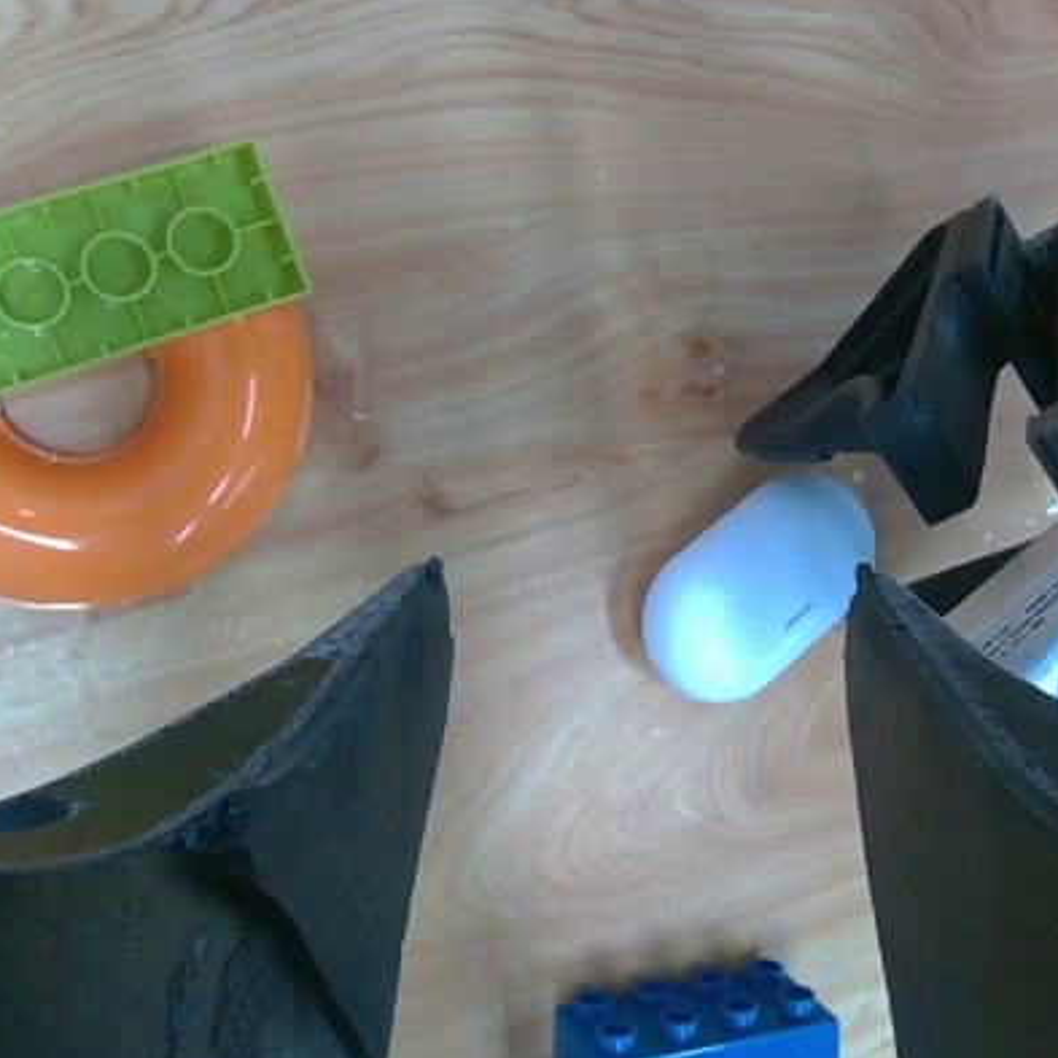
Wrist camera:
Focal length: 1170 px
How long is the case at [755, 588] in actual size in cm? Round it. Write numbers in words.
Seven centimetres
6.5 centimetres wide hole, the case at [755, 588] pass or not
Yes
I'd like to know which is nearer the camera: the case at [755, 588] or the green stud plate at [9, 327].
The green stud plate
